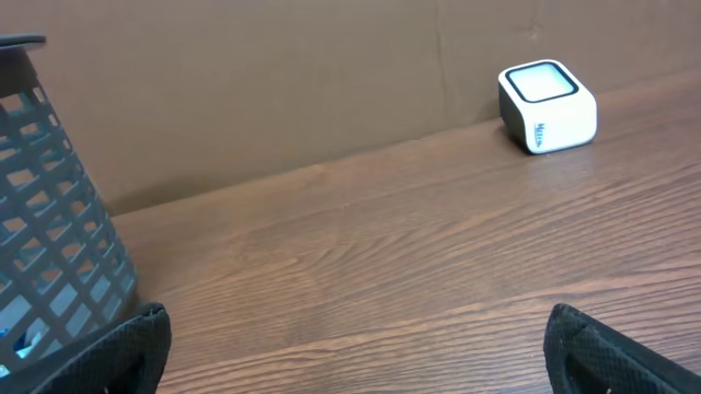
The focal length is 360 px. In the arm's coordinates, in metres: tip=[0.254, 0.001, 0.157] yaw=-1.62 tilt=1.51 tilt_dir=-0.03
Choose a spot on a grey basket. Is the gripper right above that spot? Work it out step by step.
Grey basket: at (67, 268)
Spot straight below the gripper: below the picture
Gap right in the picture ≈ -0.266 m
Gap up in the picture ≈ 0.164 m
Picture right, in the arm's axes = (cos(yaw), sin(yaw)) = (cos(-1.62), sin(-1.62)) = (-0.049, -0.999)
Picture up, in the arm's axes = (-sin(yaw), cos(yaw)) = (0.999, -0.049)
Move = gap right * picture right + gap up * picture up = -0.266 * (-0.049, -0.999) + 0.164 * (0.999, -0.049) = (0.177, 0.258) m
Goal = tip + move = (0.254, 0.001) + (0.177, 0.258) = (0.431, 0.259) m
Distance to move = sqrt(0.177^2 + 0.258^2) = 0.313 m
Lined up (within 0.02 m)? 0.313 >= 0.02, so no
